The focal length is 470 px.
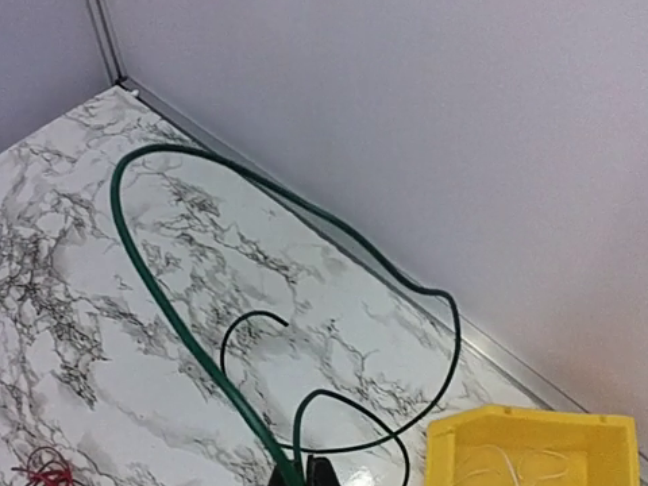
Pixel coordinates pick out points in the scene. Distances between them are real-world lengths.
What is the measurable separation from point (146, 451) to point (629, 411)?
0.46m

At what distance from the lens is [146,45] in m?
0.68

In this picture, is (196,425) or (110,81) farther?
(110,81)

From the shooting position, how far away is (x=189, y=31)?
560mm

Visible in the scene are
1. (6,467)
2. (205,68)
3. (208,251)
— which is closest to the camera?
(6,467)

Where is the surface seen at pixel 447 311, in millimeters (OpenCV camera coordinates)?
(133, 73, 485)

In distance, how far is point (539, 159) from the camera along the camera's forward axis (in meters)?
0.31

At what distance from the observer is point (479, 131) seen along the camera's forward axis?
1.115 feet

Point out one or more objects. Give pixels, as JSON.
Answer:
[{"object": "thin dark green wire", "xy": [176, 316]}]

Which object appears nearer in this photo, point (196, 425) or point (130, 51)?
point (196, 425)

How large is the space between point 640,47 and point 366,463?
381 mm

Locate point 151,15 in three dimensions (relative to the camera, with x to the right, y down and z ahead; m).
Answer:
(-0.255, -0.343, 0.610)

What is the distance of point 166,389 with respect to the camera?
42.7cm

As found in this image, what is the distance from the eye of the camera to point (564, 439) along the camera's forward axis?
0.35 metres

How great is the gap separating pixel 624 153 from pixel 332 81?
0.27 metres

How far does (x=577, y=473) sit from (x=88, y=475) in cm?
46.2

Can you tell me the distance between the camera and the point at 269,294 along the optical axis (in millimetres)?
499

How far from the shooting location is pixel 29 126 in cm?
76.5
